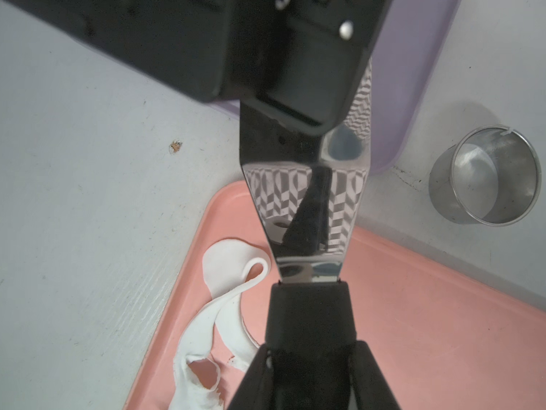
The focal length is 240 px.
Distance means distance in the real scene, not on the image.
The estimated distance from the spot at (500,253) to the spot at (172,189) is 11.5 in.
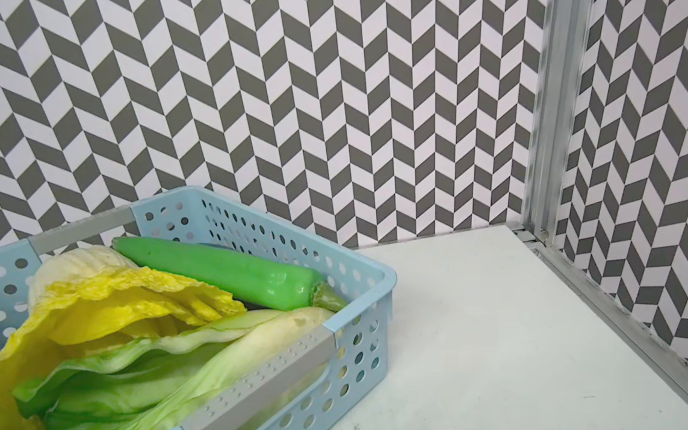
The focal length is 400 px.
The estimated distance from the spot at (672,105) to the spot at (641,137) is 1.6 in.
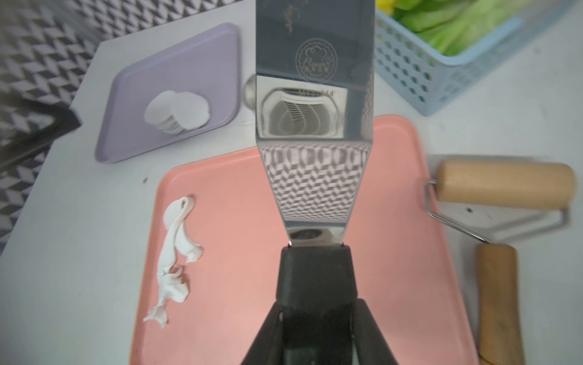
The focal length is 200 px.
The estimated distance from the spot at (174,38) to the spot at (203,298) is 20.1 in.
